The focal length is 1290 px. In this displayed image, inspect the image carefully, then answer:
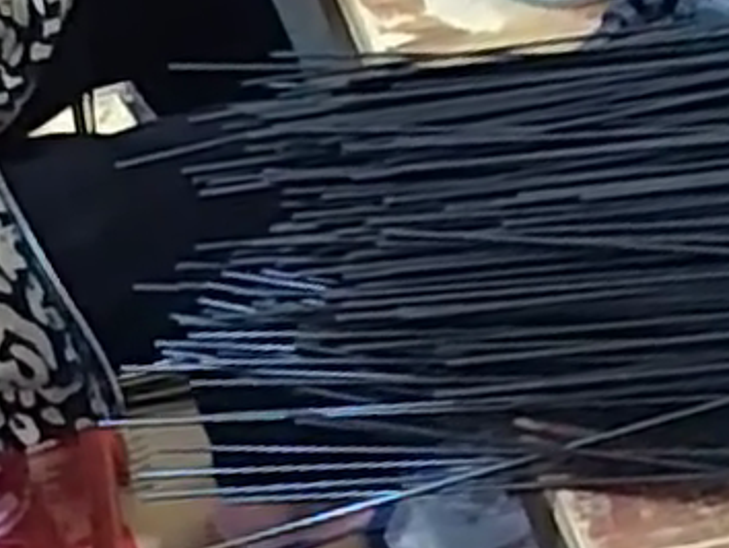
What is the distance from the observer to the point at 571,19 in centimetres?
63.9

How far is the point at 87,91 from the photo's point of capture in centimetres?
101.7

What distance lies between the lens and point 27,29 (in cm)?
70.4

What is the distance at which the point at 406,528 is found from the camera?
1027 mm
